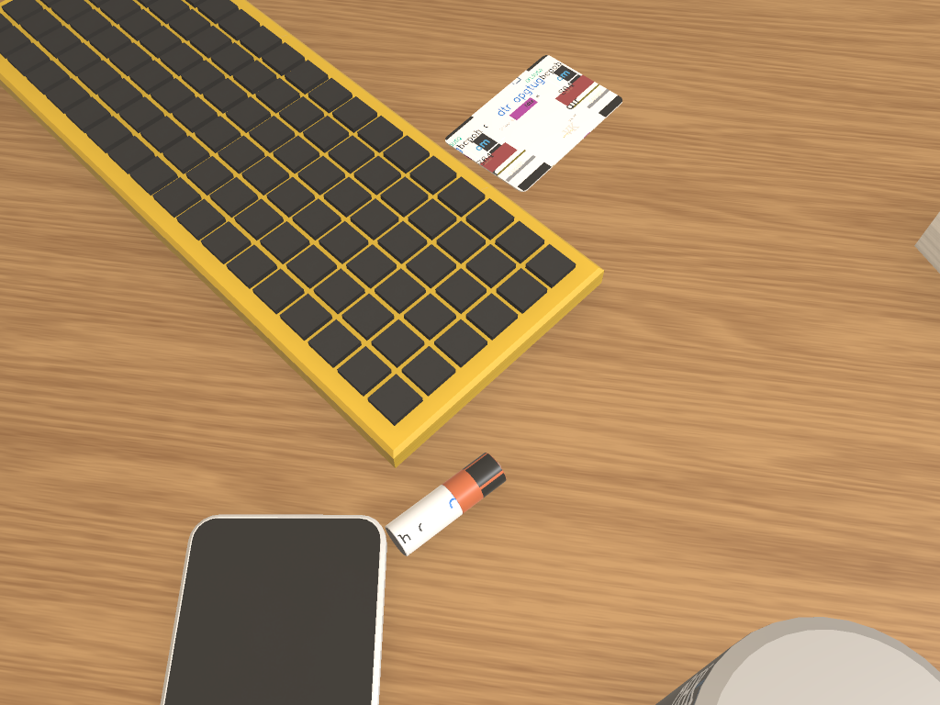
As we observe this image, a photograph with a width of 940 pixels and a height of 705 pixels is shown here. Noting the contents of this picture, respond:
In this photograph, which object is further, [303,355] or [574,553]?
[303,355]

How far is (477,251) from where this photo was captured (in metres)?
0.392

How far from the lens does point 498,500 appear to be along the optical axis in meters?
0.347

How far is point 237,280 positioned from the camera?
15.10 inches

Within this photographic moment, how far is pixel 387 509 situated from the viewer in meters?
0.345

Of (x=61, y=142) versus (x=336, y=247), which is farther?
(x=61, y=142)

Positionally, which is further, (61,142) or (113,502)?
(61,142)

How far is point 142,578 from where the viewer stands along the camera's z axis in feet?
1.085

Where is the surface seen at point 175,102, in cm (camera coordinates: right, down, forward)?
(-14.9, -12.7, 43.5)

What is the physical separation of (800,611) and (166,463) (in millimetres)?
258

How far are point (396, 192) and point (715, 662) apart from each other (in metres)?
0.262

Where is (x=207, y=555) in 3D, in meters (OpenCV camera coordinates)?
(-0.100, 0.077, 0.326)

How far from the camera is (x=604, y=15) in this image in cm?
49.4

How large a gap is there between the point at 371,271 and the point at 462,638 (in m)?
0.161

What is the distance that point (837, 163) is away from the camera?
437 millimetres

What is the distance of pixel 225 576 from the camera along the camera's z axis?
1.057 ft

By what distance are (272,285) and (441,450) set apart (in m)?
0.105
